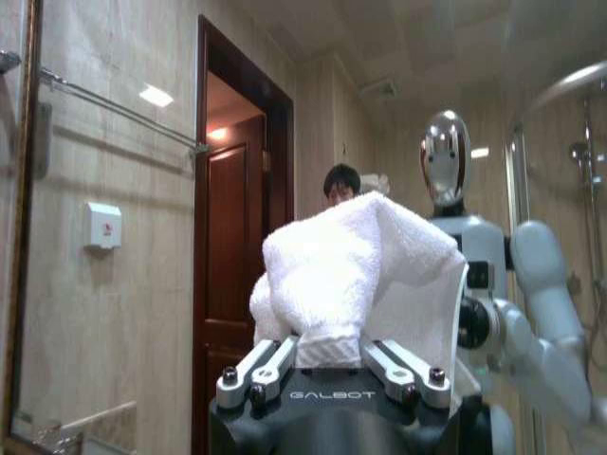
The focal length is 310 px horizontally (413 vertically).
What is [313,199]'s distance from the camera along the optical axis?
195.8cm

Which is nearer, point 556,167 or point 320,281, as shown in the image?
point 320,281

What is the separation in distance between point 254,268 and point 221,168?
0.610m

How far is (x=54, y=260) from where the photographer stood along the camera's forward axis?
0.842m

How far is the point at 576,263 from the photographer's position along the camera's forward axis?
2.103 meters

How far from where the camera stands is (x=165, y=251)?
3.780 feet

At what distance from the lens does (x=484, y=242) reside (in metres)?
0.800

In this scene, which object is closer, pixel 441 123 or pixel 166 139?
pixel 441 123

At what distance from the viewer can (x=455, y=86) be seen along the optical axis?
2294 millimetres

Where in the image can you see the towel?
(356, 275)

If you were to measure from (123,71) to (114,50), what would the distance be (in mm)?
53

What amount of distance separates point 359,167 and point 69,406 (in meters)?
2.006

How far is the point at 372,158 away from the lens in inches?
104.04

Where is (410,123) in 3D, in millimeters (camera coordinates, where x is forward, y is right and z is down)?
(2696, 888, -711)

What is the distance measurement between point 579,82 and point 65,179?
232.8 cm

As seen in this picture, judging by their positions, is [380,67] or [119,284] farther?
[380,67]

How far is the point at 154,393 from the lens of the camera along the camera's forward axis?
1.076 m

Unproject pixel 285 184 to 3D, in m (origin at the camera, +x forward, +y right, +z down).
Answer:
(1.904, -0.148, -0.218)
